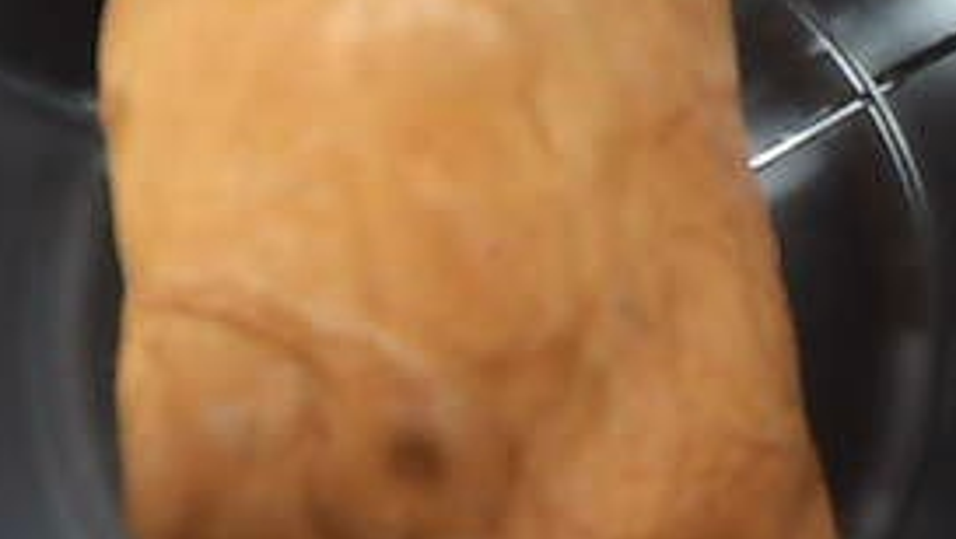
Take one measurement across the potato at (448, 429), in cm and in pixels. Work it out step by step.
Physical span: about 4.4 cm
Opposite edges: (124, 446), (803, 412)
Apparent span = sqrt((803 - 124)^2 + (446 - 412)^2) = 680 px
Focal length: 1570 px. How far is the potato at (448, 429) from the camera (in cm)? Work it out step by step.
Depth = focal length * physical span / apparent span = 1570 * 4.4 / 680 = 10.2 cm
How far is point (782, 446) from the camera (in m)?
0.10
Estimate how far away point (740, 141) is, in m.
0.11
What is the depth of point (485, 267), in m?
0.10
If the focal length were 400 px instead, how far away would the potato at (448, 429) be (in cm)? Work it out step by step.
Depth = focal length * physical span / apparent span = 400 * 4.4 / 680 = 2.6 cm
